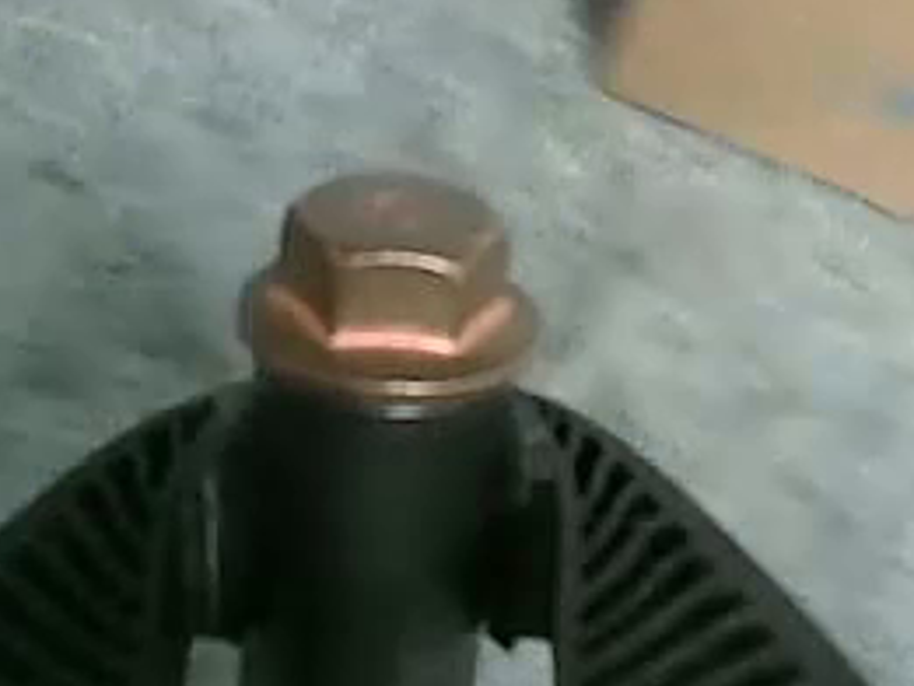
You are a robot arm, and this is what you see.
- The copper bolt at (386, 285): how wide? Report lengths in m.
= 0.02
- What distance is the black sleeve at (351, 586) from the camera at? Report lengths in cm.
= 11
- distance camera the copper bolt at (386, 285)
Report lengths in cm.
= 11
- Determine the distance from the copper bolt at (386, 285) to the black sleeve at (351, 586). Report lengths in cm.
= 2
